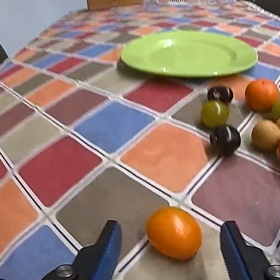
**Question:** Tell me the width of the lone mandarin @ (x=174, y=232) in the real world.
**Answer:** Best guess: 35 millimetres.

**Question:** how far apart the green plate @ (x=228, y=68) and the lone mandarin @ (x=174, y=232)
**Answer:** The distance is about 248 millimetres.

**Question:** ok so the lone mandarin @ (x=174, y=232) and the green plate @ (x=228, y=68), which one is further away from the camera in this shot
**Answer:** The green plate is deeper.

